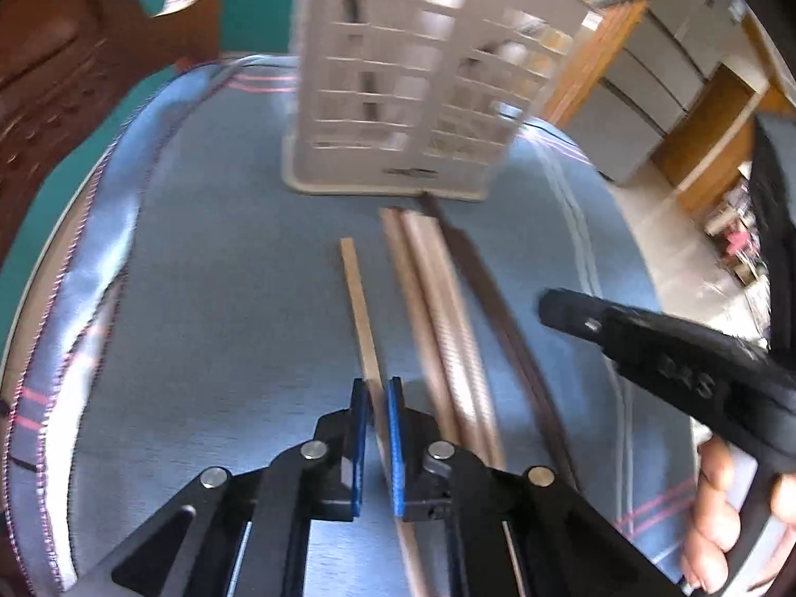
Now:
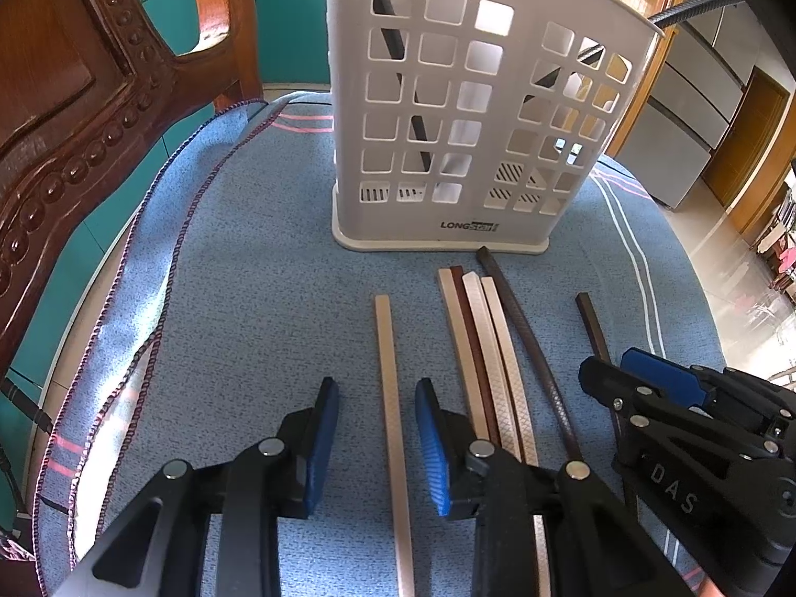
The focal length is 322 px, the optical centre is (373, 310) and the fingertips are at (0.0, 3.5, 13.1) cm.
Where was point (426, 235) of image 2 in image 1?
[371, 180]
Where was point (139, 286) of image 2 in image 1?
[103, 233]
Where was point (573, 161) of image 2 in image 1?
[509, 116]
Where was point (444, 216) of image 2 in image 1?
[388, 163]
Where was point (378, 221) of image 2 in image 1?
[329, 166]
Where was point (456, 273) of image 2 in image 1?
[400, 213]
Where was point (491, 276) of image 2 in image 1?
[433, 216]
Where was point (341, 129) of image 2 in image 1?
[301, 80]
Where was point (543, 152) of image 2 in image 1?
[481, 108]
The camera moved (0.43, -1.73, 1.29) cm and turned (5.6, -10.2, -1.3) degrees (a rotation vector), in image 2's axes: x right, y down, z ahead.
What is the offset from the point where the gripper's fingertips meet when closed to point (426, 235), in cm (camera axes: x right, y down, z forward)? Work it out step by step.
Same point in image 1: (371, 180)
Lens distortion: too large to triangulate
Depth ≈ 17.0 cm
Right of the camera = (x - centre x) · depth / focal length = (426 - 373) · 17.0 / 322 = 2.8 cm
Down from the camera = (y - centre y) · depth / focal length = (235 - 310) · 17.0 / 322 = -4.0 cm
From the fingertips = (right, down, depth) - fingertips = (2.8, -4.0, 17.0) - (0.0, 3.5, 13.1) = (2.8, -7.5, 3.9) cm
Would the fingertips close on that exact spot? no
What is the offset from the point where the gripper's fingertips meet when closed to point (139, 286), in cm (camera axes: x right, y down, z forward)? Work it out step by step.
Same point in image 1: (103, 233)
Lens distortion: too large to triangulate
Depth ≈ 13.9 cm
Right of the camera ≈ -12.6 cm
Down from the camera ≈ -1.3 cm
From the fingertips = (right, down, depth) - fingertips = (-12.6, -1.3, 13.9) - (0.0, 3.5, 13.1) = (-12.6, -4.8, 0.8) cm
Would the fingertips close on that exact spot? no
